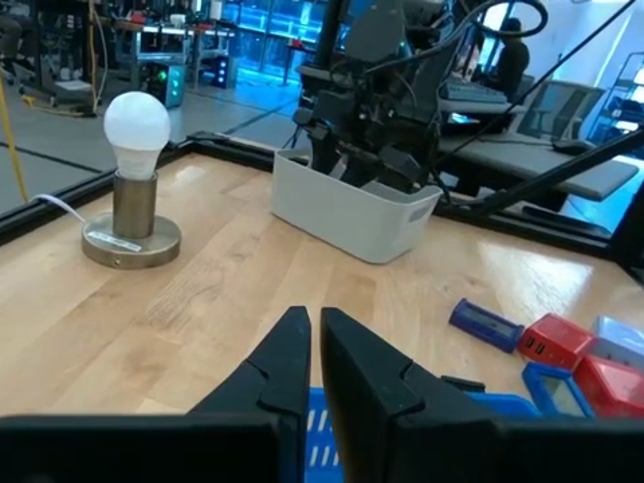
Operator: If the gripper drifted off the red block at x=554, y=344 and ended up over the lamp bulb, which way did it drift, left or right?
Robot: Left.
Operator: Along the image's horizontal, which way should someone push the red block at x=554, y=344 to move it toward the lamp bulb, left or right?
Robot: Left.
